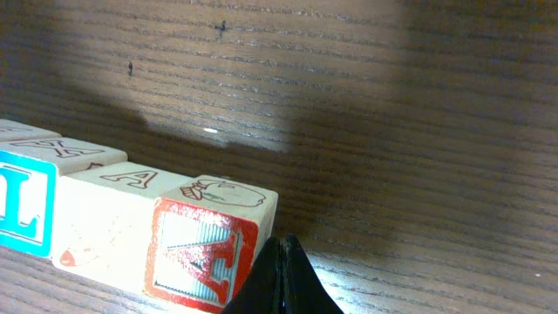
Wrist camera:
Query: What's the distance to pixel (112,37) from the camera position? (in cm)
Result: It's 10.3 cm away.
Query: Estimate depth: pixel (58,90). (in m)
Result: Somewhere near 0.110 m.
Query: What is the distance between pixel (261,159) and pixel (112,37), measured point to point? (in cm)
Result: It's about 7.1 cm.
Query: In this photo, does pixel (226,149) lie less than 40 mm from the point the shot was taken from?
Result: no
